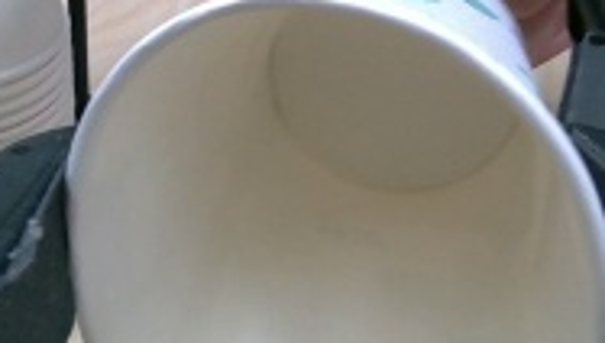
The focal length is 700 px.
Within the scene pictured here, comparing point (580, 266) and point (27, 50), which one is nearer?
point (580, 266)

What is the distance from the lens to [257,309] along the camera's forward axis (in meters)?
0.109

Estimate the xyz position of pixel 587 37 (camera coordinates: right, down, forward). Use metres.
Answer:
(0.053, -0.025, 0.134)

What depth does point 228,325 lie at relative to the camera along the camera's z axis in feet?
0.337

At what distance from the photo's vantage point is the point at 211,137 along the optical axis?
11.6 cm

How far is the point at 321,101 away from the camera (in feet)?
0.472

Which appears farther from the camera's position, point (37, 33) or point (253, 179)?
point (37, 33)

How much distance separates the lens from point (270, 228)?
0.412 ft

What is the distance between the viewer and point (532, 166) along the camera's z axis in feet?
0.365

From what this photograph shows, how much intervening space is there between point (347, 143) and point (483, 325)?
56 mm

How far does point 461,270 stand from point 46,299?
2.46 inches

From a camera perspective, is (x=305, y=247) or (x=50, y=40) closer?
(x=305, y=247)

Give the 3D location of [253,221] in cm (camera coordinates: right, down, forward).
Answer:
(-0.9, 0.9, 12.4)

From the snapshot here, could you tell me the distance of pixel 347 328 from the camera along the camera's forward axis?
0.359 ft

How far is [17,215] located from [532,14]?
15.9cm

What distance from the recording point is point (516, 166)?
0.120 meters

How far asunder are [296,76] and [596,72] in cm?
5.6

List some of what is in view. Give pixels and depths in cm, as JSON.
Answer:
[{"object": "cup", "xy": [341, 257], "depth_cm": 12.6}]
